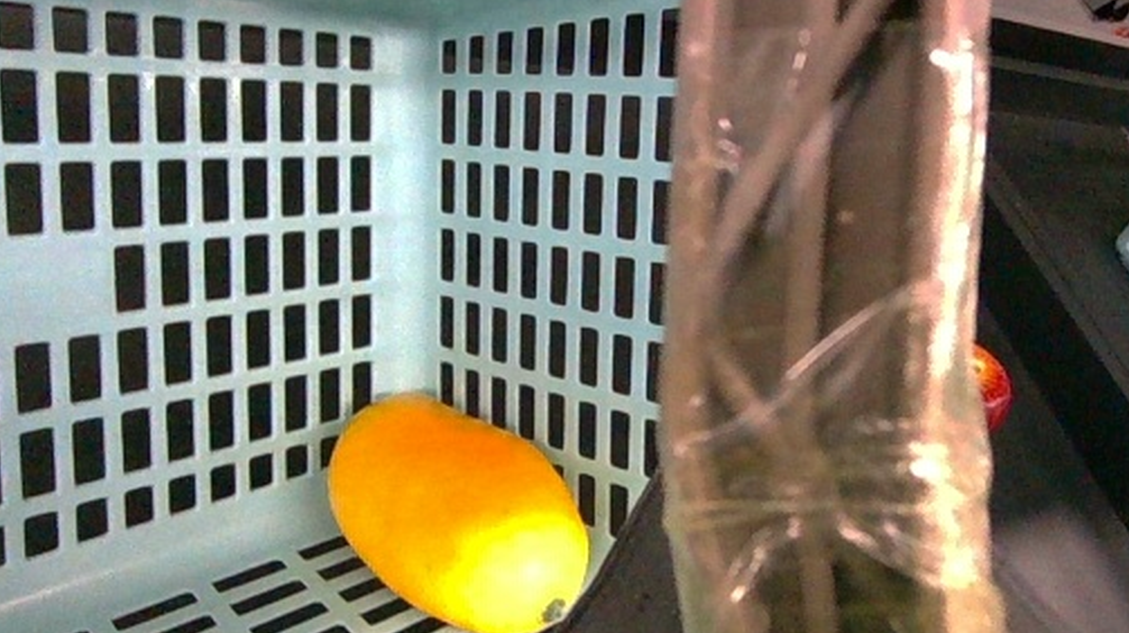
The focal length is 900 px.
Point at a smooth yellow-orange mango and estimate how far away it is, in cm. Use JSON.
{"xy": [452, 506], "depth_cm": 29.5}
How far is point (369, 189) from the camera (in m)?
0.341
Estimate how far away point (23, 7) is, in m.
0.256
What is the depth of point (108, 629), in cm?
28.1
